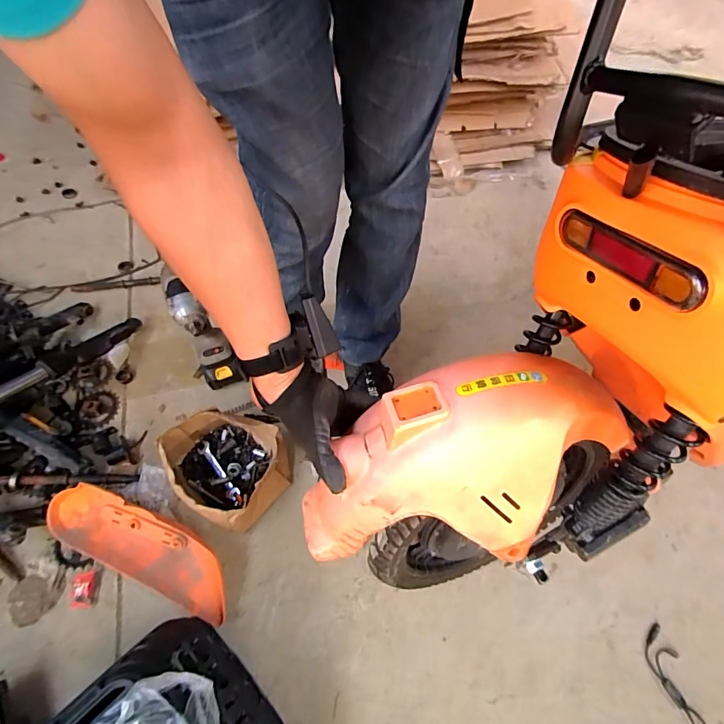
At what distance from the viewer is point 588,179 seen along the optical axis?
0.36 m

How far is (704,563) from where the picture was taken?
0.70 metres

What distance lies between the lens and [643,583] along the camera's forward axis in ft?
2.22

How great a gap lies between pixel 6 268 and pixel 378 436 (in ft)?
3.74

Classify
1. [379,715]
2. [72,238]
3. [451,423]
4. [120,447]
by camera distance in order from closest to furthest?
[451,423] → [379,715] → [120,447] → [72,238]

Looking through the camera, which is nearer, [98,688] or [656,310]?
[656,310]

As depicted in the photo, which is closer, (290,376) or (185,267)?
(185,267)

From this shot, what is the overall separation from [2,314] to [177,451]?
22.61 inches

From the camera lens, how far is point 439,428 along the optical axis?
41.5 cm

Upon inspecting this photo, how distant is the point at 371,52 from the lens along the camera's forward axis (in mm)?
445

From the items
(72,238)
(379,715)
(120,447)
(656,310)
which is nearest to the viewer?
(656,310)

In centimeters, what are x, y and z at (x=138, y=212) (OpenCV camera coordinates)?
(-16.8, -11.4, 31.6)

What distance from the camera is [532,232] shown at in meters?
1.15

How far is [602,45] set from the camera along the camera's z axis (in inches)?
11.39

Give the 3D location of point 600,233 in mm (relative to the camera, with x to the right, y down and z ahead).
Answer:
(211, -113, 342)

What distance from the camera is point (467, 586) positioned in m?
0.68

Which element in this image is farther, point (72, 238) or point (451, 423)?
point (72, 238)

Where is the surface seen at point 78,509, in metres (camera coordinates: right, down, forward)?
(-0.482, 0.253, 0.714)

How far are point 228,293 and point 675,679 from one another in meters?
0.88

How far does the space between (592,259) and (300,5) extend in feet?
1.18

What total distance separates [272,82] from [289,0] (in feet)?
0.22

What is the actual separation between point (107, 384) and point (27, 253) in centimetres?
50.2

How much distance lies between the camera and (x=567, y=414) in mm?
418
